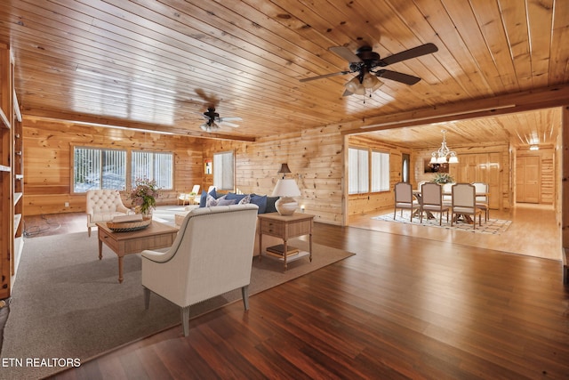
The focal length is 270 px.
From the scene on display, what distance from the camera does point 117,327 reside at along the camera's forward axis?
212cm

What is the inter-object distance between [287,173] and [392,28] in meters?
5.61

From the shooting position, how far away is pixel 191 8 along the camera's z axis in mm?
2121

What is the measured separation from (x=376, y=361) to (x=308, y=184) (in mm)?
5720

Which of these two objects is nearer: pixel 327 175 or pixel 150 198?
pixel 150 198

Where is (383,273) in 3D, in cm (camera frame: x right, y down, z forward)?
(120, 101, 333)

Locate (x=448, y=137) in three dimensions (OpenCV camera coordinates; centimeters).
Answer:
(534, -171, 895)

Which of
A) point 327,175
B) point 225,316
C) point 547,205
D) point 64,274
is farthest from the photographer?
point 547,205

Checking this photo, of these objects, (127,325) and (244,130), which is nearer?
(127,325)

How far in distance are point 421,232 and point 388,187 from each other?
4724 millimetres

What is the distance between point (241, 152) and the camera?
31.2 feet

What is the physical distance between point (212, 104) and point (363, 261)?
370 cm

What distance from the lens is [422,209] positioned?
688cm

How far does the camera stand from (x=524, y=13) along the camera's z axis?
2.20 metres

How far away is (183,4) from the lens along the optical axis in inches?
81.6

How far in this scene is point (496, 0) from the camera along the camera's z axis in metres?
2.04

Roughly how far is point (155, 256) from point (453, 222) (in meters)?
7.13

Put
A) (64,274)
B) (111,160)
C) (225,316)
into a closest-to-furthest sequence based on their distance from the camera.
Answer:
1. (225,316)
2. (64,274)
3. (111,160)

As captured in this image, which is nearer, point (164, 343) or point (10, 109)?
point (164, 343)

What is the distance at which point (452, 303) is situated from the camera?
8.34 ft

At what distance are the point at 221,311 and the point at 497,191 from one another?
10894 millimetres

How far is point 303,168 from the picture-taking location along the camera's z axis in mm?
7449

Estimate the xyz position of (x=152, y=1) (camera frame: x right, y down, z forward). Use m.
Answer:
(-0.97, -1.39, 2.03)
